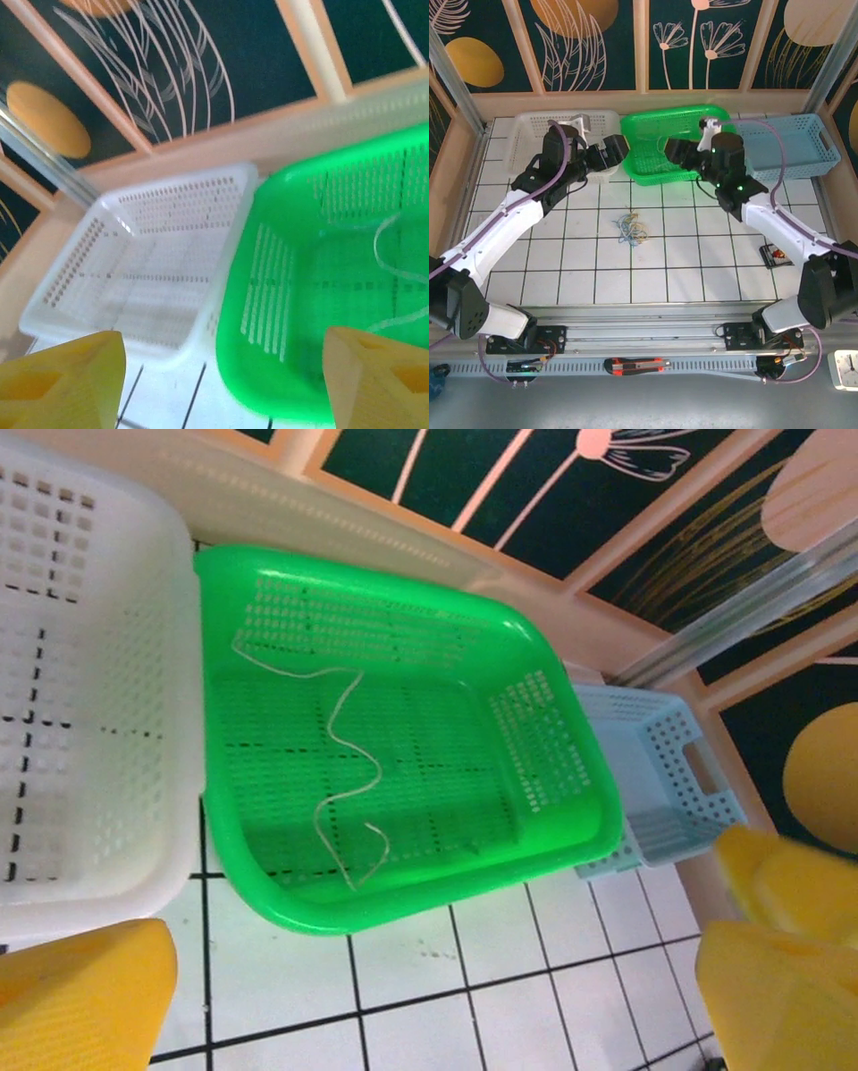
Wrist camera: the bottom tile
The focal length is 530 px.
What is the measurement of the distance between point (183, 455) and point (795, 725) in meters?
0.729

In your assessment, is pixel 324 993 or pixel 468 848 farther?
pixel 468 848

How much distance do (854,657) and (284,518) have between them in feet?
2.162

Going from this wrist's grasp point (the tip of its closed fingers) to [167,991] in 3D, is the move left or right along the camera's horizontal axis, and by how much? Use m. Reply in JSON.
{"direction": "left", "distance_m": 0.047}

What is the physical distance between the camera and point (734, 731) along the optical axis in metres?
0.720

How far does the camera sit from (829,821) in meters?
0.627

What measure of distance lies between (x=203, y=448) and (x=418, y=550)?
208mm

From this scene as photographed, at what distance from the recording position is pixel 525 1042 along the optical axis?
43.1 centimetres

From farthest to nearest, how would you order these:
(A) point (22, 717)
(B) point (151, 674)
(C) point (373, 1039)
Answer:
(C) point (373, 1039) → (A) point (22, 717) → (B) point (151, 674)

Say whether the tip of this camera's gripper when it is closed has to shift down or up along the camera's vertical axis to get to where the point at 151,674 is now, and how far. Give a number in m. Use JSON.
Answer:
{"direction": "up", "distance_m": 0.078}

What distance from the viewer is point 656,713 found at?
76.3 centimetres

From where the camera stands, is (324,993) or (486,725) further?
(486,725)

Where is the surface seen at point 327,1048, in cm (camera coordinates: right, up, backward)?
(-6.4, -19.1, -34.0)

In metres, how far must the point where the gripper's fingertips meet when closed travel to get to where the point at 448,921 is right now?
0.363

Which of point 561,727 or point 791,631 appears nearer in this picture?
point 561,727

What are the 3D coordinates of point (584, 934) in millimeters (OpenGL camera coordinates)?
(158, -183, -530)

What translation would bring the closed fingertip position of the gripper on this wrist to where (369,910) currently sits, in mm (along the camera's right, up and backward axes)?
(-33, -53, -198)

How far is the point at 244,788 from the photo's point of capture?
381mm

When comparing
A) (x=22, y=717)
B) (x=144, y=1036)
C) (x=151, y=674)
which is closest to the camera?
(x=144, y=1036)

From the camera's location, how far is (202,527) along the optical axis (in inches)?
17.66

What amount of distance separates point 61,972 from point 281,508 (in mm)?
454

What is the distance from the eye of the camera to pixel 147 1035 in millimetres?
87

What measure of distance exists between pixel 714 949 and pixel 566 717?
453 mm

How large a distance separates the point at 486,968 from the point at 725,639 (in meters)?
0.575

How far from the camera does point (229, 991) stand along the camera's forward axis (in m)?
0.321

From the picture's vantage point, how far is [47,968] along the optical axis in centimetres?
7.2

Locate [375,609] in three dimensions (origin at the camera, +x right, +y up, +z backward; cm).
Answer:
(-4.3, 12.2, -45.0)
